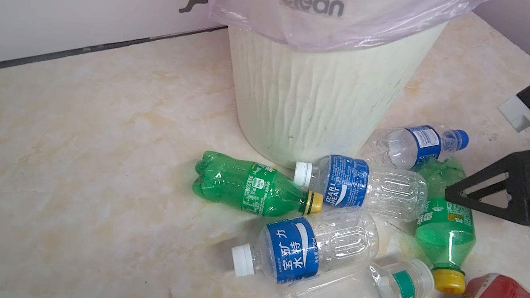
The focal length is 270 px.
Which way would a fan aimed from the green bottle at x=246, y=185 at the yellow cap at x=450, y=280 push the air, left or right as seen by the camera?
a) left
b) right
b
Suppose the yellow cap at x=450, y=280 and the green bottle at x=246, y=185 switched positions. On which side of the yellow cap at x=450, y=280 would the green bottle at x=246, y=185 then be, right or left?
a) left
b) right
b
